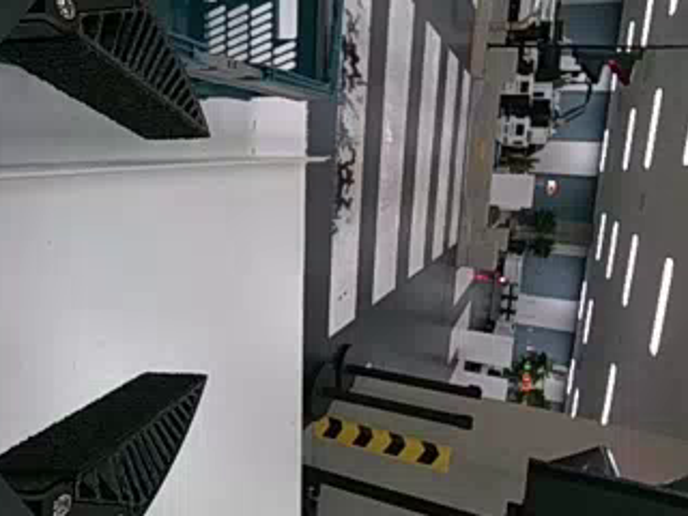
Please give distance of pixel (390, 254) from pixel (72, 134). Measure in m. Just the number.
3.36

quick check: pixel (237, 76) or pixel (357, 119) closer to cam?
pixel (237, 76)

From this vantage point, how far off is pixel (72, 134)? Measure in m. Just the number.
0.39

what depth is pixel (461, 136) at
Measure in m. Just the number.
5.88

